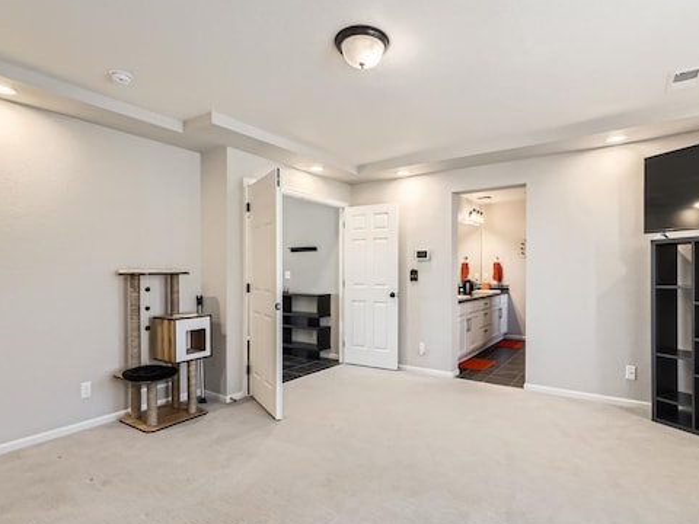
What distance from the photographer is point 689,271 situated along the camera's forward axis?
3324mm

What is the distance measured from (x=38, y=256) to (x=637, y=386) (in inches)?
201

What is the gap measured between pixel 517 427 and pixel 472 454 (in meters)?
0.69

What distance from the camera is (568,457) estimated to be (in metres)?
2.60

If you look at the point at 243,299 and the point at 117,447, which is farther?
the point at 243,299

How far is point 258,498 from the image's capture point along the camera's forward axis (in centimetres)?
228

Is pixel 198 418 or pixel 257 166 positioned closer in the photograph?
pixel 198 418

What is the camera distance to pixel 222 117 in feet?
11.6

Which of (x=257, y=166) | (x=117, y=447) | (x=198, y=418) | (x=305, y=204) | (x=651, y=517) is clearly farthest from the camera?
(x=305, y=204)

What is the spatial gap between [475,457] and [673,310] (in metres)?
2.27

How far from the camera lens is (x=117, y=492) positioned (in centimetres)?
241

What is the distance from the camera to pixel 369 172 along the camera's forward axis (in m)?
5.05

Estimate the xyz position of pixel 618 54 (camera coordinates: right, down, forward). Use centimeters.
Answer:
(164, -126, 239)

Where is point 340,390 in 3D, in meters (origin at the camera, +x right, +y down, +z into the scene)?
(-0.08, 1.36, 4.27)

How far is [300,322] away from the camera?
242 inches

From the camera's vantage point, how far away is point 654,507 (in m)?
2.00

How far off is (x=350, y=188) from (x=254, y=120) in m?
2.16

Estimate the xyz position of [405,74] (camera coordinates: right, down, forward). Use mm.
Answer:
(391, -1251, 2754)

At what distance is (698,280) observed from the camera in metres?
3.02

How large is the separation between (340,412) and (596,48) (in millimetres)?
3281

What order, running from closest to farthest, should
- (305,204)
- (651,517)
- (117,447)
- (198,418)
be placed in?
(651,517) < (117,447) < (198,418) < (305,204)

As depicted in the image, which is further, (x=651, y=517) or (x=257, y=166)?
(x=257, y=166)

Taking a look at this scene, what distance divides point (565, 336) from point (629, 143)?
193 centimetres
